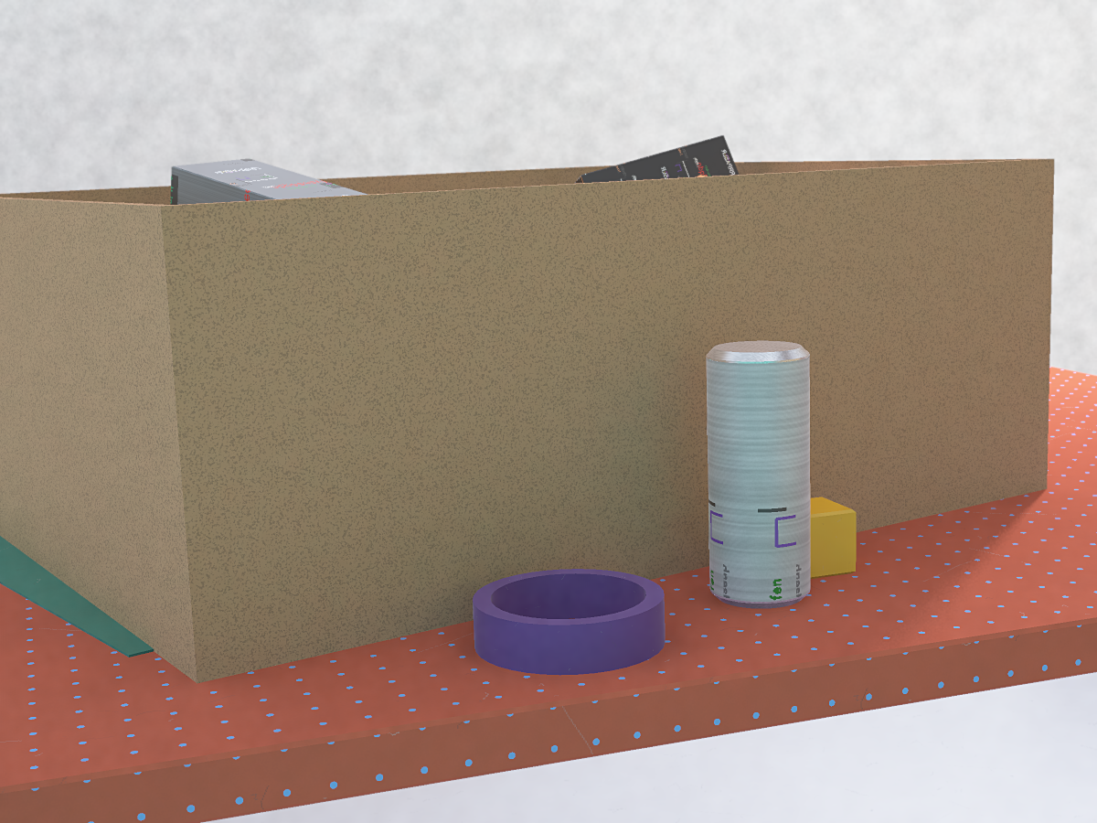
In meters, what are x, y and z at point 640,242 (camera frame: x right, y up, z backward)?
(0.049, 0.090, -0.827)

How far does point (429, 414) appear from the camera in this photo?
0.768 metres

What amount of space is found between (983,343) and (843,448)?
0.437 ft

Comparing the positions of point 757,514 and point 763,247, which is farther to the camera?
point 763,247

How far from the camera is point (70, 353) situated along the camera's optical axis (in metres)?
0.821

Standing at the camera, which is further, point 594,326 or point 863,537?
point 863,537

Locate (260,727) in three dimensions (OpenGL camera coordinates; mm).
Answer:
(-123, -135, -660)

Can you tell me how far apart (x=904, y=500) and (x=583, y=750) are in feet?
1.185

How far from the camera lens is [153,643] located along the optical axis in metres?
0.765

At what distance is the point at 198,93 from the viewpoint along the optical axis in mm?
3628

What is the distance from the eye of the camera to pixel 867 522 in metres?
0.949

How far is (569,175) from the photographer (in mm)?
1266

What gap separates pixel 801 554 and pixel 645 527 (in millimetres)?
95

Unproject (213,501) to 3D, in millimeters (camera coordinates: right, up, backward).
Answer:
(-154, -41, -710)

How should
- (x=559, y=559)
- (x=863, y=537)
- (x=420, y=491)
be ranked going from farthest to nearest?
1. (x=863, y=537)
2. (x=559, y=559)
3. (x=420, y=491)

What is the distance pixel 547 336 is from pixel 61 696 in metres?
0.295

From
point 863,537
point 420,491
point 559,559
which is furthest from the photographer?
point 863,537

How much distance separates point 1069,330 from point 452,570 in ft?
9.707

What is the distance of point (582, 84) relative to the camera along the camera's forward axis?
3.511 metres

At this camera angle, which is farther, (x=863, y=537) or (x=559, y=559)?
(x=863, y=537)

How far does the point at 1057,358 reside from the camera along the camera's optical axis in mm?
3484

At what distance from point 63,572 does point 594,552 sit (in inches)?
12.15

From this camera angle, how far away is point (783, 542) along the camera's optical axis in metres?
0.792
